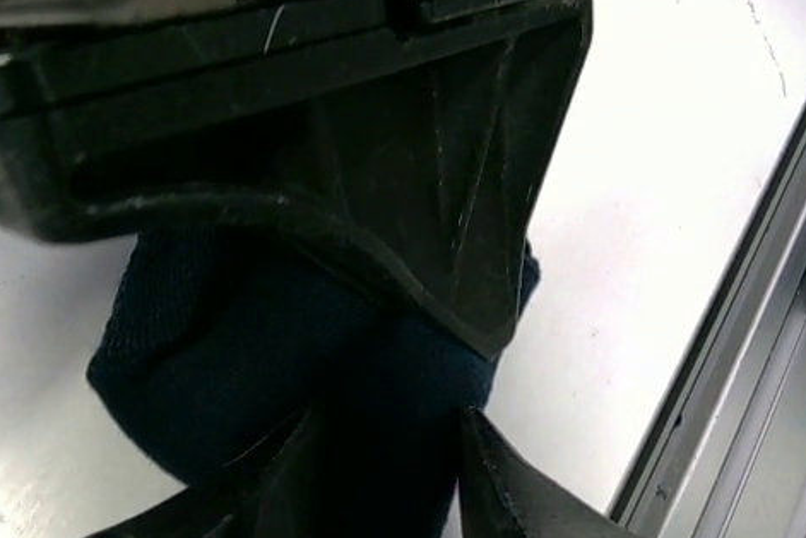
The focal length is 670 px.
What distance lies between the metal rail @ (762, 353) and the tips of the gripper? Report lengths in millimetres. 136 mm
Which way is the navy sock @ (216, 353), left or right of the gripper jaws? Left
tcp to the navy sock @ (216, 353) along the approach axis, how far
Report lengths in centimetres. 0.8 cm
